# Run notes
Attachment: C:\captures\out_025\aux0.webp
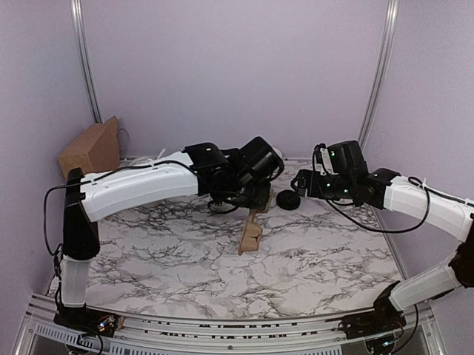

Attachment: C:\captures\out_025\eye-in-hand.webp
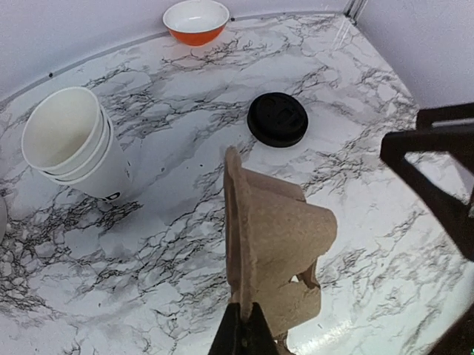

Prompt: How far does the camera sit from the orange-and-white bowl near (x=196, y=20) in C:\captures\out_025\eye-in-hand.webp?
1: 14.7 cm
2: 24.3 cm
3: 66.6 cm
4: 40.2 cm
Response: 4

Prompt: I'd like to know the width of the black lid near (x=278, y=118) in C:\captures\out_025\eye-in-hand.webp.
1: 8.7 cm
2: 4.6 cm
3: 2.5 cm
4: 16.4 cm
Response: 1

